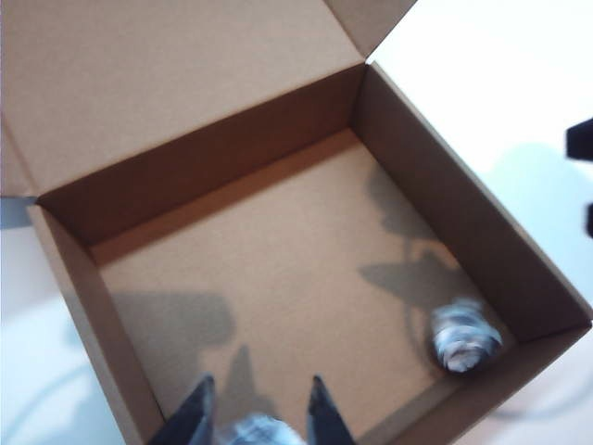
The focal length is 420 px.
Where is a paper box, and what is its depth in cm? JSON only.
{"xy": [256, 220], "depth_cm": 27.3}
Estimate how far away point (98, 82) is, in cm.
22.7
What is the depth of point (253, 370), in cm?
23.5
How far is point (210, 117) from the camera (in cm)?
23.0
